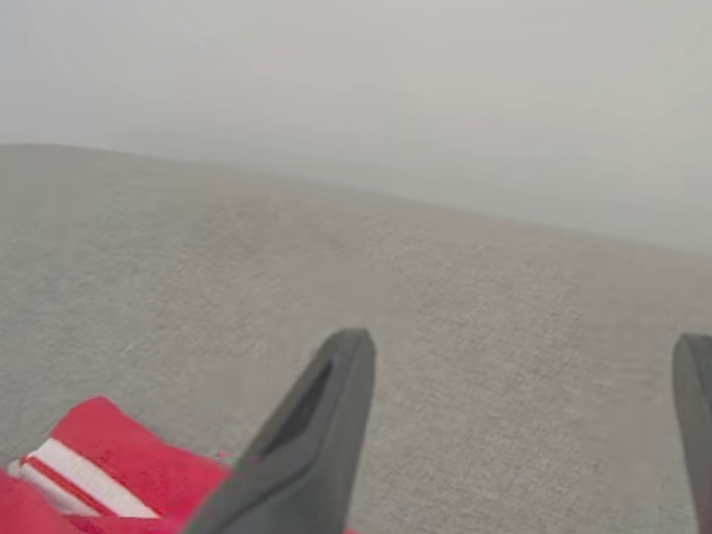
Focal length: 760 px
Prompt: Find the distance between point [552, 330] and the camera. Use m.
Response: 0.354

Prompt: Which is nearest the camera out of point [432, 176] and point [114, 93]?
Response: point [432, 176]

Prompt: Work out how far point [314, 331] is from point [432, 176]. Use m.
Response: 0.311

Prompt: How far off is point [314, 331] from whoever took this picture? Use m.
Response: 0.386

Prompt: I'd like the distance from the camera to point [366, 42]. Use m.
Response: 0.621

Prompt: How far from the camera would you say point [549, 151] is? Use m.
Response: 0.586

Prompt: From the camera's point of view, is point [319, 510] more than 0.06 m away? Return a boolean.
Response: True

